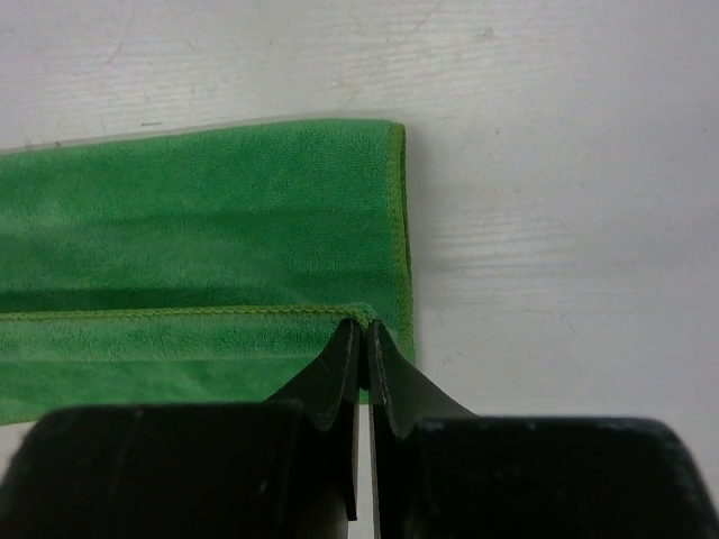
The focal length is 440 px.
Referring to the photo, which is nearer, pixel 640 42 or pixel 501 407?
pixel 640 42

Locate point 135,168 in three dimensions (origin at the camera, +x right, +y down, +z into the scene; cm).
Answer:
(-10.7, -5.0, 20.2)

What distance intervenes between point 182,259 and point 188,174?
0.041m

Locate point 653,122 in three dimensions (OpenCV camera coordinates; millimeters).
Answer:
(120, -65, 183)

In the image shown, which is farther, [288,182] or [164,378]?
[164,378]

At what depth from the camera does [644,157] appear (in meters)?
0.188

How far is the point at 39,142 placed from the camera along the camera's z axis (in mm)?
206

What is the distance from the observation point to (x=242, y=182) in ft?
0.656

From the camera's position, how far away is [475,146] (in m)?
0.192

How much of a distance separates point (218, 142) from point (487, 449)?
0.195 m

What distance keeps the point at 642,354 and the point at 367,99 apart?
18.1 cm

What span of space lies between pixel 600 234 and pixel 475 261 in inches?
2.25

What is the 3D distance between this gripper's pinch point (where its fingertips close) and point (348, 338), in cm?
2.9

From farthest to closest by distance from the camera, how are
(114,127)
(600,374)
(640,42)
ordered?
(600,374) → (114,127) → (640,42)

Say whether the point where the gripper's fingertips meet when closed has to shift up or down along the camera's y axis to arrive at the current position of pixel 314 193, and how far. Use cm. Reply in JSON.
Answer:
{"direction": "up", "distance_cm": 5.5}

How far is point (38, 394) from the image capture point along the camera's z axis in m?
0.252

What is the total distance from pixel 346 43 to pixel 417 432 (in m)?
0.185

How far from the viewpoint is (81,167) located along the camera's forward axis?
203 millimetres

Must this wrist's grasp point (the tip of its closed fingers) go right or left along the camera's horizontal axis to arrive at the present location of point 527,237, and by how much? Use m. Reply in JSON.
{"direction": "right", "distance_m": 0.075}

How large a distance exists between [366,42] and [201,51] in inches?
2.80

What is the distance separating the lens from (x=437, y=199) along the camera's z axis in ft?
0.659

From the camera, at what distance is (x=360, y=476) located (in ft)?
0.336

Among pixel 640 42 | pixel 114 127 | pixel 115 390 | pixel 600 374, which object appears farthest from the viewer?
pixel 115 390

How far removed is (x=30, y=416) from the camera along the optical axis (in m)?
0.259

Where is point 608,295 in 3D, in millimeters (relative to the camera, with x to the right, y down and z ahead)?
(114, 9, 209)

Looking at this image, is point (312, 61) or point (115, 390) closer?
point (312, 61)

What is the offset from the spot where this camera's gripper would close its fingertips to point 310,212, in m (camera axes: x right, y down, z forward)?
(-0.025, -0.047, 0.053)
